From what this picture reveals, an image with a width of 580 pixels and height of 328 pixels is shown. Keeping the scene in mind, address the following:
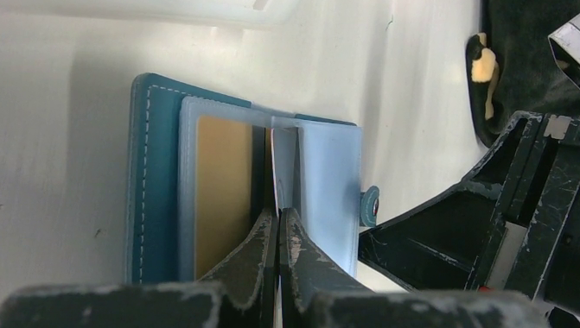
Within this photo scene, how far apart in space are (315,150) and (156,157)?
95mm

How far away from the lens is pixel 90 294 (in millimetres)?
33

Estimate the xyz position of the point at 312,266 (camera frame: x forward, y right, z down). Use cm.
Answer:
(8.7, 0.5, 2.4)

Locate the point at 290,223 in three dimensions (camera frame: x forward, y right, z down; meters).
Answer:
(0.121, 0.000, 0.019)

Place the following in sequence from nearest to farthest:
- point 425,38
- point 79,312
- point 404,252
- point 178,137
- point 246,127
point 79,312
point 178,137
point 246,127
point 404,252
point 425,38

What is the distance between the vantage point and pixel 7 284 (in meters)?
0.093

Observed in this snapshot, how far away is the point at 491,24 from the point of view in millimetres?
458

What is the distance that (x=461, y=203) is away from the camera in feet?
0.612

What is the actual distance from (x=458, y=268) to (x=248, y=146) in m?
0.118

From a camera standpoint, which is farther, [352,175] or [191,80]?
[352,175]

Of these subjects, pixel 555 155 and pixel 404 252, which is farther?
pixel 404 252

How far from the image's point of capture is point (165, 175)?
12.1 cm

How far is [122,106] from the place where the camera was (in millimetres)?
116

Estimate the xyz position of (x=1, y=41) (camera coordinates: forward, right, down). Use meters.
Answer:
(0.091, -0.072, -0.031)

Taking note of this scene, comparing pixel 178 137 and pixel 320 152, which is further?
pixel 320 152

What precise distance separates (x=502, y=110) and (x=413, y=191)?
0.728 ft

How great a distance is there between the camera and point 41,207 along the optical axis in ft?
0.325

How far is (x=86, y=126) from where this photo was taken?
10.8 centimetres

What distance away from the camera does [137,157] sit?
11.2cm

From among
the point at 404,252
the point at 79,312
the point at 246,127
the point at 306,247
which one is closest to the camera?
the point at 79,312

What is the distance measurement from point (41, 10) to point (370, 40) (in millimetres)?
192

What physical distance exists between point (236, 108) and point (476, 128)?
0.411 meters

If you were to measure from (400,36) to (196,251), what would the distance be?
0.229 m
